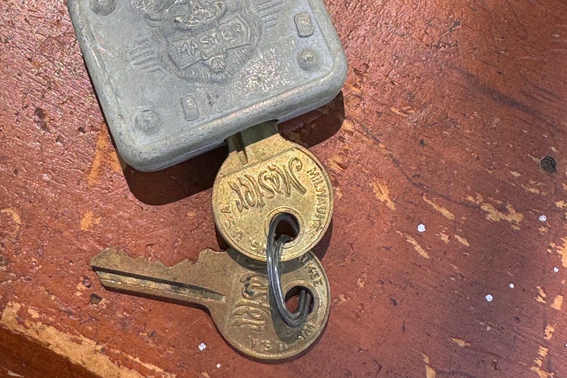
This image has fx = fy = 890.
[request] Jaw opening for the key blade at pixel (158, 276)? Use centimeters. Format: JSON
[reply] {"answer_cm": 0.7}
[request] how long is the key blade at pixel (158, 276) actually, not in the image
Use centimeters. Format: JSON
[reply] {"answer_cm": 2.8}
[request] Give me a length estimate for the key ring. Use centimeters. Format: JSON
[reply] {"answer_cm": 2.2}
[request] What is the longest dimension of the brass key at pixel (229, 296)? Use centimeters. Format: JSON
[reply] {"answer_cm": 4.9}
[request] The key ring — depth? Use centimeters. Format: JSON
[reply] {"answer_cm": 17.0}
